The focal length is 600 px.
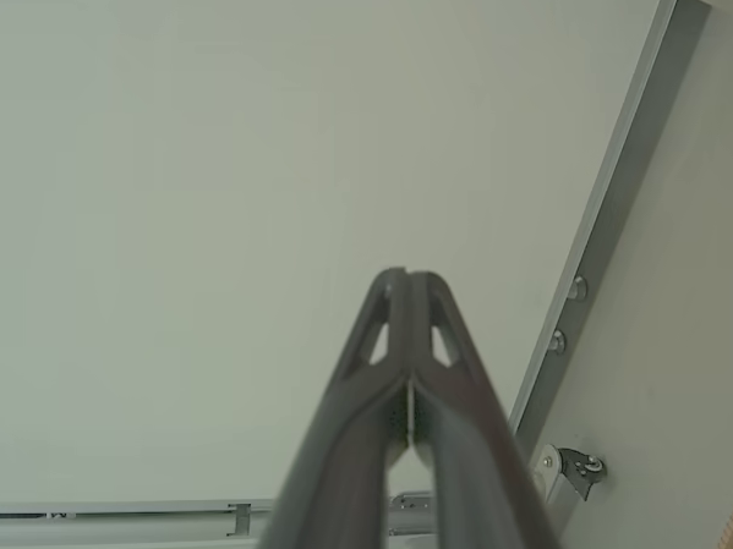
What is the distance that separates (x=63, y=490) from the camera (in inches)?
38.09

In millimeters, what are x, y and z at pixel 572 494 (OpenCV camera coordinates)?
(309, 332, 899)

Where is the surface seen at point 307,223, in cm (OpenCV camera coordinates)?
(-7.6, -6.6, 79.1)

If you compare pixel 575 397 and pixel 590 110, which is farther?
pixel 575 397

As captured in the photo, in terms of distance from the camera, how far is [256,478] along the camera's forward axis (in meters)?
1.000

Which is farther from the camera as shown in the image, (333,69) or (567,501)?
(567,501)

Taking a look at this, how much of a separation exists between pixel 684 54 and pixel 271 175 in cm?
51.1

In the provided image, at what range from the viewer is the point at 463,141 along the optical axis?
74.6 centimetres

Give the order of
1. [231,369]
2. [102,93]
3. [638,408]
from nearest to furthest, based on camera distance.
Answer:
1. [102,93]
2. [638,408]
3. [231,369]

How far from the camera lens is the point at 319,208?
78.1cm

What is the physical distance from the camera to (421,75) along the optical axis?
702mm

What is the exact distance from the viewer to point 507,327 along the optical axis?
2.957 feet

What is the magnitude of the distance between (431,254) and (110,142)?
1.366ft

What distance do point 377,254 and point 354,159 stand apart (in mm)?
135

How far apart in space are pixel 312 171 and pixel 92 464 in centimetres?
57.8

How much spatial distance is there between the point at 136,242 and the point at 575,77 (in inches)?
22.52

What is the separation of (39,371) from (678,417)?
0.833 metres

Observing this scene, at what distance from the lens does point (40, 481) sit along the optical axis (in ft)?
3.132

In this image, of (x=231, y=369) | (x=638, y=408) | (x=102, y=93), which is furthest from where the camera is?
(x=231, y=369)

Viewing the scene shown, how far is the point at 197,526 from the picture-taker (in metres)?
0.923

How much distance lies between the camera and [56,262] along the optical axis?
0.777m

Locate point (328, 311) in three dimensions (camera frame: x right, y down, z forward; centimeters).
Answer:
(-5.4, 5.2, 86.1)
